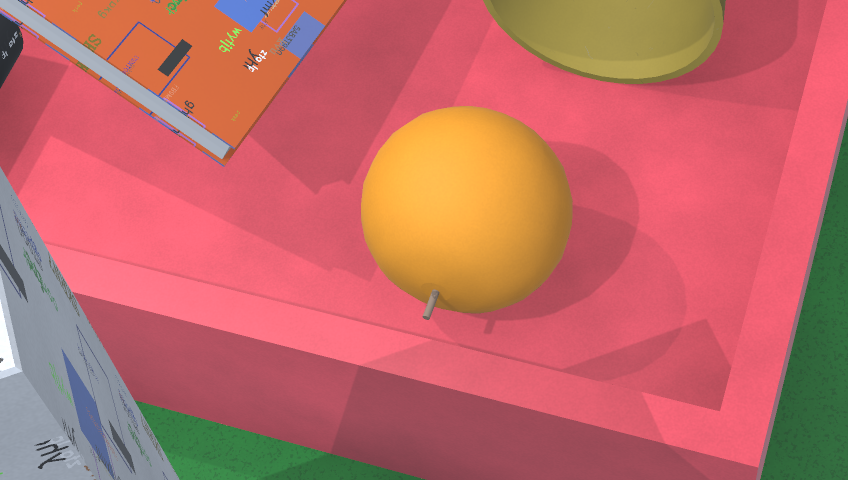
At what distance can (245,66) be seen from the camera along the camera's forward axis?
0.535m

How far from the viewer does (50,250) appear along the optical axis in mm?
495

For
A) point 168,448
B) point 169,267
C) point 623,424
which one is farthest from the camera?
point 169,267

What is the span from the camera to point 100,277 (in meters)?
0.487

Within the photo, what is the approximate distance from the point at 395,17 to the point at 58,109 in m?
0.137

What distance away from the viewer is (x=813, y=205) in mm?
475

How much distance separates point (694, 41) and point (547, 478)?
0.593ft

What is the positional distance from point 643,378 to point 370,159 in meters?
0.135

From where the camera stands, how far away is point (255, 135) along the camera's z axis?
0.601m

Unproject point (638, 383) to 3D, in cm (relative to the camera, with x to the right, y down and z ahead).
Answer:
(7.2, 4.8, 52.9)

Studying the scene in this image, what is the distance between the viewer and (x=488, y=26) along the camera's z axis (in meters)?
0.618

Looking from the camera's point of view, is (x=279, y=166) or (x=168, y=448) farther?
(x=279, y=166)

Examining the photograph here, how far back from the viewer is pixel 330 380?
47.8 cm

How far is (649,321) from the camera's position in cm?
54.1

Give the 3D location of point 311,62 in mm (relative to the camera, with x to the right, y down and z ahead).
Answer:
(-44, -69, 617)

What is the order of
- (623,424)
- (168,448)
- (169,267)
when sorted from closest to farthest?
(623,424) → (168,448) → (169,267)

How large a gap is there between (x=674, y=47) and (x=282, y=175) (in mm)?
153

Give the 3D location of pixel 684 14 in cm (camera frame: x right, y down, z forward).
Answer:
(9.7, -8.4, 58.9)

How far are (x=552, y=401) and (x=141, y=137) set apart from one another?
0.230 m

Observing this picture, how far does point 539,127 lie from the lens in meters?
0.590

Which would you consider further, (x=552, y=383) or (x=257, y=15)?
(x=257, y=15)

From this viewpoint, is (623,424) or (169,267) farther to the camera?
(169,267)

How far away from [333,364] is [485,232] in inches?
2.64
